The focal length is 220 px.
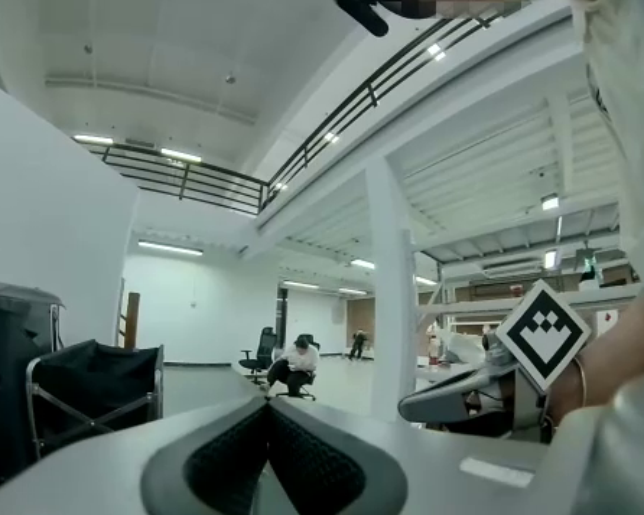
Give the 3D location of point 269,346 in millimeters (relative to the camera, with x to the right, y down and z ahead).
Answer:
(-998, 1761, 3947)

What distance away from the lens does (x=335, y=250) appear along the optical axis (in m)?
4.746

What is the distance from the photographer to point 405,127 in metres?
1.700

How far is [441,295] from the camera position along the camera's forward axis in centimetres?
182.3

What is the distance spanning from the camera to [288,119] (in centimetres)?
398.6

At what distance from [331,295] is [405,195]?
14.758 feet

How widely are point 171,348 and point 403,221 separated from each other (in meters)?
4.236

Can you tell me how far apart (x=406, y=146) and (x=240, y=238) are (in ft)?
9.086

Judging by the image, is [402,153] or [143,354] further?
[402,153]

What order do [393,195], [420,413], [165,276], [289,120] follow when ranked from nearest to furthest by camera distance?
1. [420,413]
2. [393,195]
3. [165,276]
4. [289,120]

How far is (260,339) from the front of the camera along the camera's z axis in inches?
158.40

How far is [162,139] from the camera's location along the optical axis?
469.9 centimetres

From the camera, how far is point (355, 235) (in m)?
4.015

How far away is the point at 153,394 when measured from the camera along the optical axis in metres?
0.510

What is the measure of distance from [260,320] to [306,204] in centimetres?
304.3

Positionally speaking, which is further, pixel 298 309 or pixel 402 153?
pixel 298 309

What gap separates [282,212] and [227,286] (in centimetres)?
222.9

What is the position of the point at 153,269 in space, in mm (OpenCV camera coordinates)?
(-3188, 127, 3390)

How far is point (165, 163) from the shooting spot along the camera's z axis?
311.1 centimetres

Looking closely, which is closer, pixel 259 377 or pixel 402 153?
pixel 402 153

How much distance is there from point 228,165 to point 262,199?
276.6 centimetres

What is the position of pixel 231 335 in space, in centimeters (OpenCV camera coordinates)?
(-185.0, 161.7, 405.6)

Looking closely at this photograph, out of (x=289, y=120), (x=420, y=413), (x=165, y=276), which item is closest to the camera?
(x=420, y=413)
